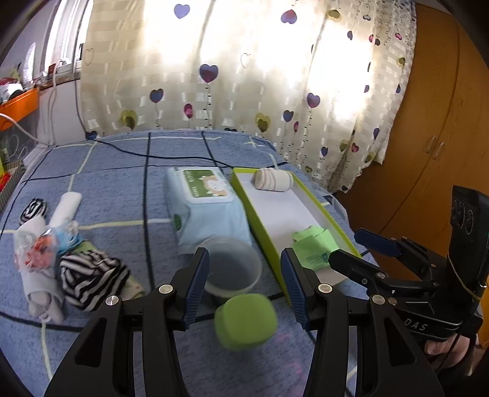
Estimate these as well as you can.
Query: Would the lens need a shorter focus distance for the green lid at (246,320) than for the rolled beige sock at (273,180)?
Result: yes
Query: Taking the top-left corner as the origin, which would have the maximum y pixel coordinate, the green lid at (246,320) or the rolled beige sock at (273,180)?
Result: the green lid
